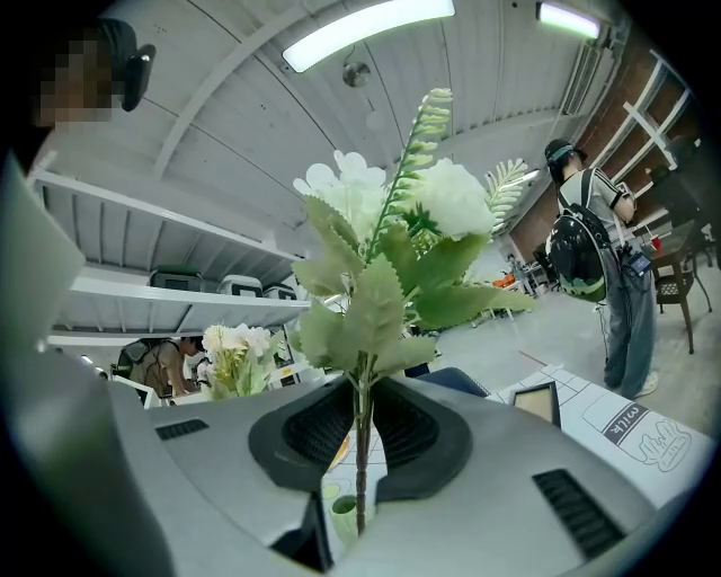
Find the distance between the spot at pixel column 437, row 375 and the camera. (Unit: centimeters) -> 58.7cm
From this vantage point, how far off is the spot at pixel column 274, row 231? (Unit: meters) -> 2.087m
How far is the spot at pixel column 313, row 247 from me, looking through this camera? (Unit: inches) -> 110.3in
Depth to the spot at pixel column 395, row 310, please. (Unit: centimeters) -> 7.6cm
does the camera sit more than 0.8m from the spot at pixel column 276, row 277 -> yes
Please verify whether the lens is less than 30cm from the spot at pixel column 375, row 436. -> no
